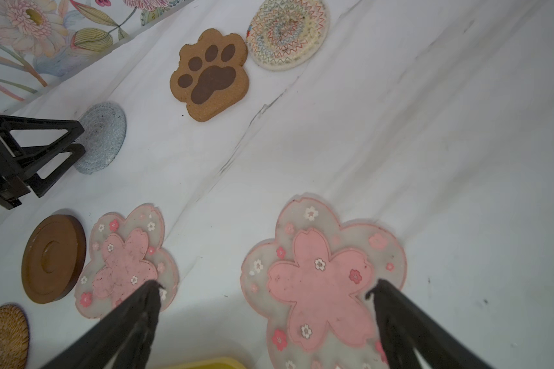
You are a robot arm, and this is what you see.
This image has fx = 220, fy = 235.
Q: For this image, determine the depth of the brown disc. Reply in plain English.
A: 306mm.
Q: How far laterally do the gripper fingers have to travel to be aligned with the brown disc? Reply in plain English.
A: About 296mm left.
